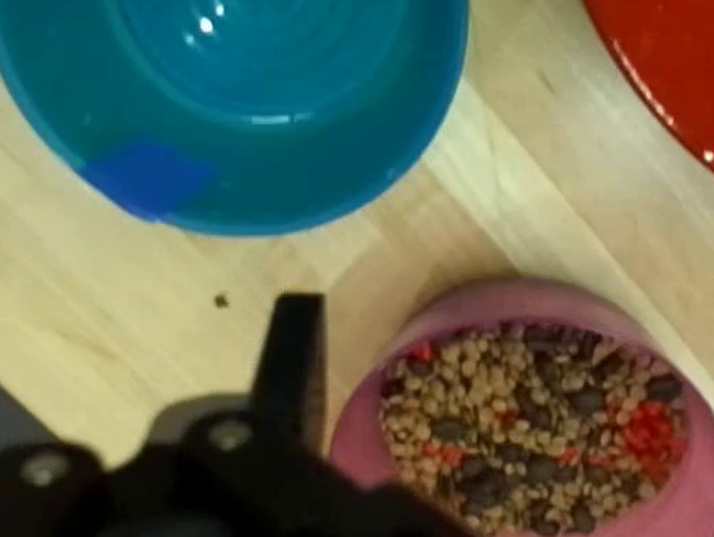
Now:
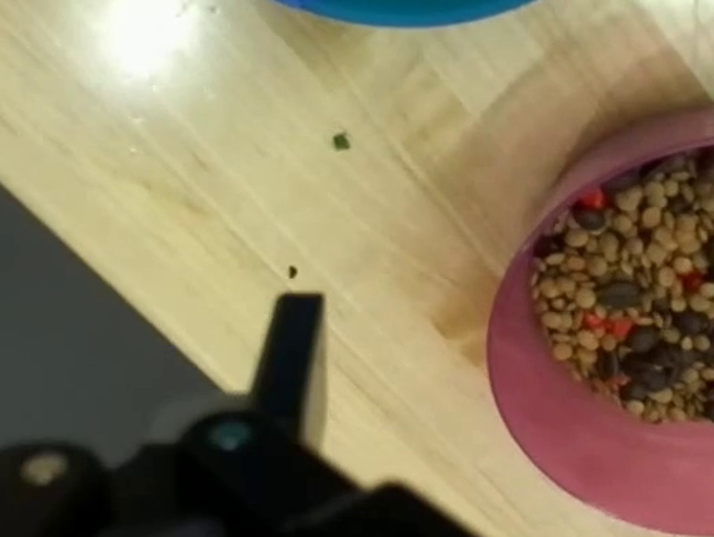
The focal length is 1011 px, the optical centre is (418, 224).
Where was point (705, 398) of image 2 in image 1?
[530, 513]
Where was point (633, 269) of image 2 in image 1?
[459, 409]
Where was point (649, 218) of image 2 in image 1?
[467, 368]
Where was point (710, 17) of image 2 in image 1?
[511, 207]
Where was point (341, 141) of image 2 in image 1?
[221, 301]
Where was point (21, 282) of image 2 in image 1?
out of view
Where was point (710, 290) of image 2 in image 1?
[523, 426]
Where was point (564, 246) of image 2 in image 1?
[403, 389]
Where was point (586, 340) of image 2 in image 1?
[427, 465]
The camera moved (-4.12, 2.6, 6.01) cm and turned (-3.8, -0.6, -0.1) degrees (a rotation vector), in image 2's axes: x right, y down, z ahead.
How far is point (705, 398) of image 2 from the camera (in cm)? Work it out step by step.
In image 1: (530, 513)
Lens distortion: small
Without the rotation = (530, 513) rotated by (3.8, 0.6, 0.1) degrees = (538, 442)
Disparity in x = 538 − 705 = -167 px
Pixels from centre = 538 − 418 = 120 px
Depth = (focal length × move right − pixels from centre × move ahead) ÷ disparity = (1011 × (-4.12) − 120 × 6.01) ÷ (-167) = (-4165.32 − 721.2) ÷ (-167) = -4886.52 ÷ (-167) = 29.3 cm
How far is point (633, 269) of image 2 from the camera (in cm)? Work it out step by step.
In image 1: (459, 409)
Lens distortion: small
Without the rotation = (459, 409) rotated by (3.8, 0.6, 0.1) degrees = (469, 341)
Disparity in x = 469 − 633 = -164 px
Pixels from centre = 469 − 418 = 51 px
Depth = (focal length × move right − pixels from centre × move ahead) ÷ disparity = (1011 × (-4.12) − 51 × 6.01) ÷ (-164) = (-4165.32 − 306.51) ÷ (-164) = -4471.83 ÷ (-164) = 27.3 cm
